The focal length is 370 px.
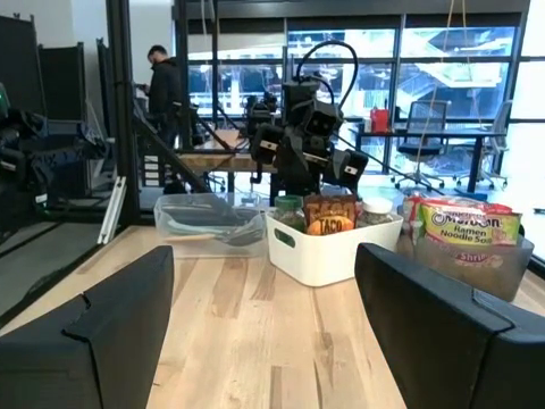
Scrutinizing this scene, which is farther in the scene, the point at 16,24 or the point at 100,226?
the point at 16,24

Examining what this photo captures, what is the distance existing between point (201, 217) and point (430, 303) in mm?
680

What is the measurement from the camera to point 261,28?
482.1cm

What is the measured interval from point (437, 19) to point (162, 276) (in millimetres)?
5503

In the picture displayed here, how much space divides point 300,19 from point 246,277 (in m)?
4.899

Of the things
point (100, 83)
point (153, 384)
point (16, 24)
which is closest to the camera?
point (153, 384)

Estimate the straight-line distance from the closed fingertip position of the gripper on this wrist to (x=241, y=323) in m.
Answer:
0.360

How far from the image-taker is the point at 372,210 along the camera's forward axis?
0.574 metres

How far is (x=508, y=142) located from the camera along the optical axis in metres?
4.871

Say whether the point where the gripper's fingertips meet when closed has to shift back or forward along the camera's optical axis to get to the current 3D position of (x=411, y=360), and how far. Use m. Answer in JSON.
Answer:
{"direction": "back", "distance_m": 0.026}

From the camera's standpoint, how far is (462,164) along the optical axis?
15.602 ft

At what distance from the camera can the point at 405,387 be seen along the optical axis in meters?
0.086

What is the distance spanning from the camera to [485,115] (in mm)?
4841

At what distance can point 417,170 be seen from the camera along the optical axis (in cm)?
478.4

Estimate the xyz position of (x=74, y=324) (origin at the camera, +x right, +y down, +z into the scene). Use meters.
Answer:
(-0.034, 0.020, 0.060)

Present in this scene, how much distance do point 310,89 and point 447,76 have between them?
487.2 centimetres

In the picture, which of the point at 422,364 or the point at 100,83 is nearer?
the point at 422,364

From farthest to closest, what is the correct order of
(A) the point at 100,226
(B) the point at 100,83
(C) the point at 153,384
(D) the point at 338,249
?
(B) the point at 100,83
(A) the point at 100,226
(D) the point at 338,249
(C) the point at 153,384

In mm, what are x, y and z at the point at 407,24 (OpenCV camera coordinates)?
(1649, -2225, 4702)

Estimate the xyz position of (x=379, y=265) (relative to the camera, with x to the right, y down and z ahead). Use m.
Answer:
(0.026, 0.015, 0.095)

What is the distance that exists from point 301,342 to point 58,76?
3.711 meters

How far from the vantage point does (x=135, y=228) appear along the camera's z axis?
2.498 feet

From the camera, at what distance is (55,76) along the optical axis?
3.198 meters

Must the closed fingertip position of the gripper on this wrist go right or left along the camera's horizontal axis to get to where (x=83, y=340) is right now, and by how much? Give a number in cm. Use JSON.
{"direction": "left", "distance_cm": 3.0}

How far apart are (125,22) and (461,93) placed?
5.015 metres

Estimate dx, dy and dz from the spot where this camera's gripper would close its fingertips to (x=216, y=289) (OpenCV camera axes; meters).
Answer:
(-0.081, 0.103, 0.413)

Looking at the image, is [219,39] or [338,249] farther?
[219,39]
